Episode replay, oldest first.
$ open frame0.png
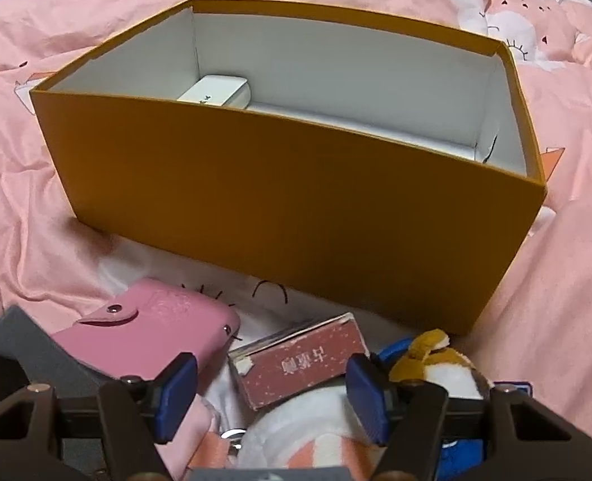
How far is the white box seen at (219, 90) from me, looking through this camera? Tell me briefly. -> Somewhere near 391 mm.
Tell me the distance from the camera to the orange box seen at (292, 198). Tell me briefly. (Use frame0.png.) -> About 214 mm.
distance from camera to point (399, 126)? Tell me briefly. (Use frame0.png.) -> Close to 387 mm.
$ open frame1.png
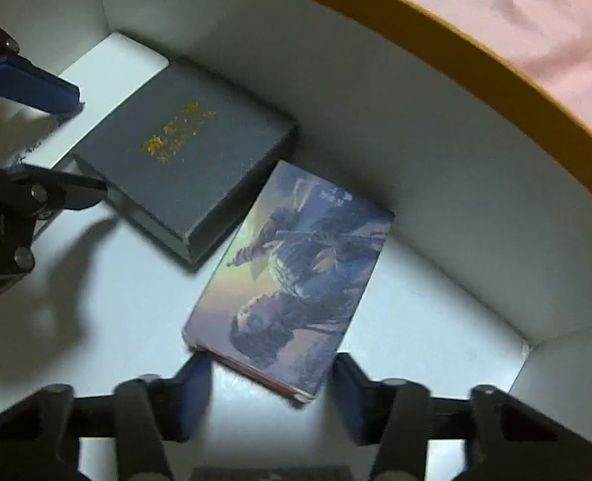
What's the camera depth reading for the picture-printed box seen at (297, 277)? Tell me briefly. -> Maybe 150 mm.
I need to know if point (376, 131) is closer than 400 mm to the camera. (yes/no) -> Yes
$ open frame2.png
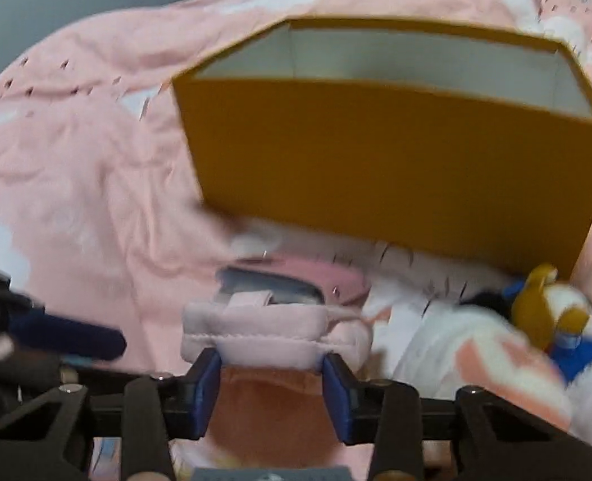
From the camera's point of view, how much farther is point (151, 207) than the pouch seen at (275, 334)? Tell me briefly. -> By about 210 mm.
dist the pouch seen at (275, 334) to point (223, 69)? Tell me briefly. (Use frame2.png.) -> Roughly 266 mm in a straight line.
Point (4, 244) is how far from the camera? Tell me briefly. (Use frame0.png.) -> That's 269 mm.
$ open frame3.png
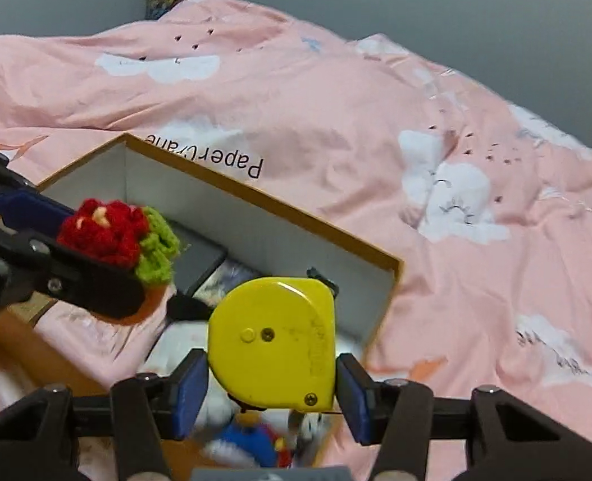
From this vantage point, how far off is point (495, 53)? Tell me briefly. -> 1559 mm from the camera.
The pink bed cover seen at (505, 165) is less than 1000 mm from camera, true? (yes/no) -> Yes
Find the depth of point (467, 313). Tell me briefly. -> 395 mm from the camera.
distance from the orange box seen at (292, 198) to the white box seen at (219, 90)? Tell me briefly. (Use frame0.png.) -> I'd say 229 mm.
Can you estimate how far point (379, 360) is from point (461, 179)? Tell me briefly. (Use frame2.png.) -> ~128 mm
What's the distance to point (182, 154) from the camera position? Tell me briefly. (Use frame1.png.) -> Point (182, 154) sits about 173 mm away.
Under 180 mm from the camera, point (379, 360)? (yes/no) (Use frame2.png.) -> No
